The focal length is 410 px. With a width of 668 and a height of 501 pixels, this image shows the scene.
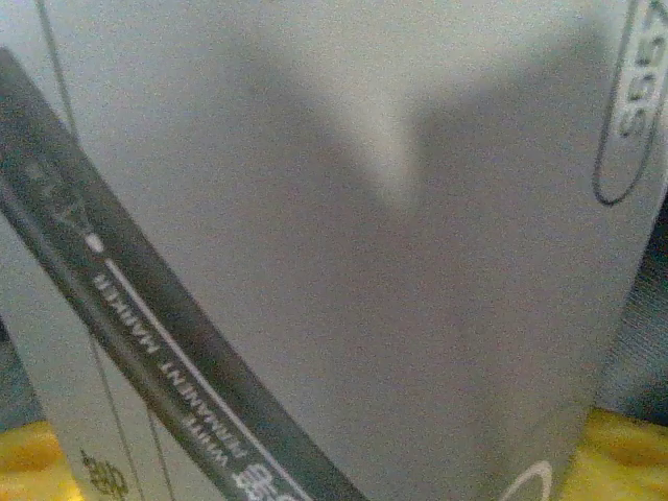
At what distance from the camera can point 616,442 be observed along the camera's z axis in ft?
0.23

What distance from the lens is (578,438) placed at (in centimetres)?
6.7

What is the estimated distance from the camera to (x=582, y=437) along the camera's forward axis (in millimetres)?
68

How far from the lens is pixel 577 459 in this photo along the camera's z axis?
64 mm
